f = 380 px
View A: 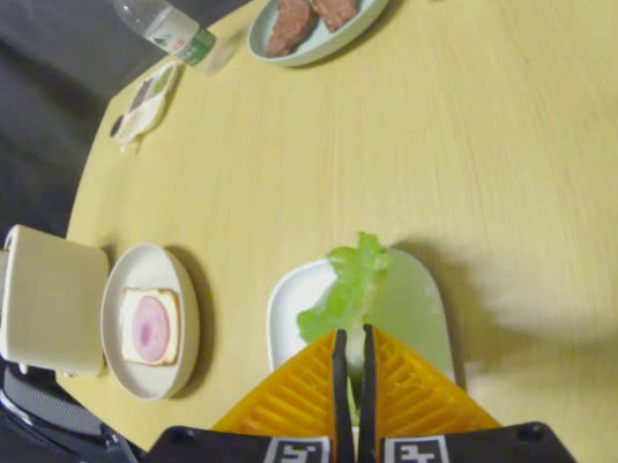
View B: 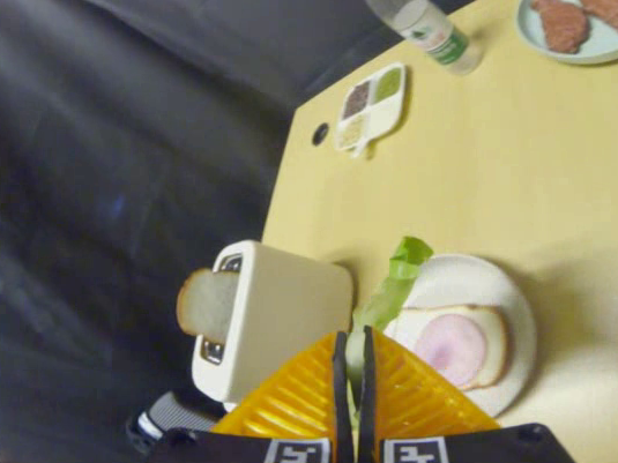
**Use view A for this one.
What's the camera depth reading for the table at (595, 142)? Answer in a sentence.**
The camera is 0.195 m from the table at (595, 142).

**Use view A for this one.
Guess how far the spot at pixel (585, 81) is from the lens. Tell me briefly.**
0.206 m.

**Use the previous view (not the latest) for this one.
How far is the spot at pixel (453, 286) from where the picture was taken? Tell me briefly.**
Maybe 0.232 m.

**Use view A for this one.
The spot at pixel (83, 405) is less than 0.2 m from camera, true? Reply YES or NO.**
NO

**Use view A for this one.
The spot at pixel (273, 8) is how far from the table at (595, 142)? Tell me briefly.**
Around 0.469 m.

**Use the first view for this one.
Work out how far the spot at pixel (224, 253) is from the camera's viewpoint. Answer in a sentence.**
That's 0.379 m.

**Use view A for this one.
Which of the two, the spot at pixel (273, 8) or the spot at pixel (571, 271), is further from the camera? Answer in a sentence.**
That would be the spot at pixel (273, 8).

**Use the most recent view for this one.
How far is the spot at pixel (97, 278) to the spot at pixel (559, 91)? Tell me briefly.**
approx 1.009 m

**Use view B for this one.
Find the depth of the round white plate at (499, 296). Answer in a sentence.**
The depth is 0.317 m.

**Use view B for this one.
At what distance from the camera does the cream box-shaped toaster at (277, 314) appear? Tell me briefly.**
Roughly 0.430 m.

